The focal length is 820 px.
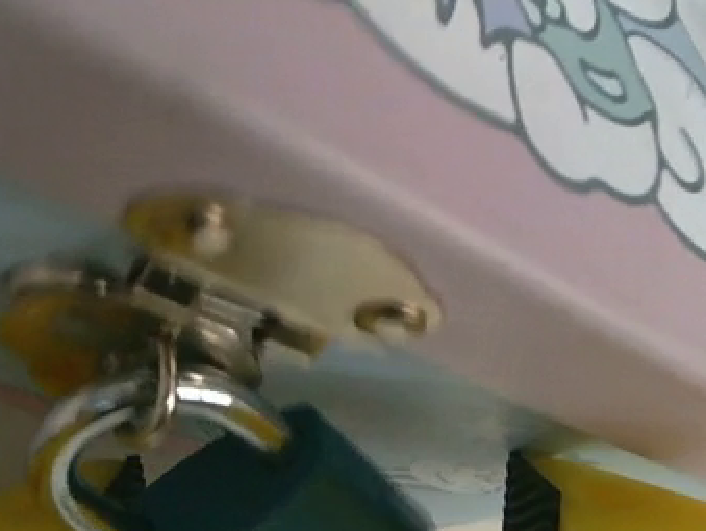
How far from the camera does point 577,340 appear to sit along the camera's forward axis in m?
0.062

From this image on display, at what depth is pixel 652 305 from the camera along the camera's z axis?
0.064 metres

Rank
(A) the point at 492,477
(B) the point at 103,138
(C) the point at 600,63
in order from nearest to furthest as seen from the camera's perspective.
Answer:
(B) the point at 103,138, (C) the point at 600,63, (A) the point at 492,477

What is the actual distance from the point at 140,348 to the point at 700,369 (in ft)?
0.151

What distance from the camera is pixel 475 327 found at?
62mm

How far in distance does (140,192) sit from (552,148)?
0.031 m

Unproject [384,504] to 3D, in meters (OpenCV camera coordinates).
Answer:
(0.003, 0.023, 0.082)

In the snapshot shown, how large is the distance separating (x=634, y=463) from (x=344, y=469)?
3.7cm

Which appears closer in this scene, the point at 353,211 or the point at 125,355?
the point at 353,211

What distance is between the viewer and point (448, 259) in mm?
54

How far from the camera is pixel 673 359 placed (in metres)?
0.065

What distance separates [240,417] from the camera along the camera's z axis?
0.071 meters

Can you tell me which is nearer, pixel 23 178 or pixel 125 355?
pixel 23 178

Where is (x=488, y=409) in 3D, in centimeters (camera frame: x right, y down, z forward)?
(1.3, 1.4, 8.4)

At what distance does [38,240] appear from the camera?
0.201 feet

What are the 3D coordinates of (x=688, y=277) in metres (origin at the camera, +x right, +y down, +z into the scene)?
(0.027, 0.001, 0.068)

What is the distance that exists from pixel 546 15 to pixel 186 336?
0.039m

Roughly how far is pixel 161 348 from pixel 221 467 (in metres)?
0.015

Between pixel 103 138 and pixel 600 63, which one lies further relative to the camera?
pixel 600 63

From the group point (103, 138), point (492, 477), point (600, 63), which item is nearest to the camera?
point (103, 138)

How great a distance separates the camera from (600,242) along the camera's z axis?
6.2 centimetres

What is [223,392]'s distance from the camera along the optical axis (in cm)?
7.0
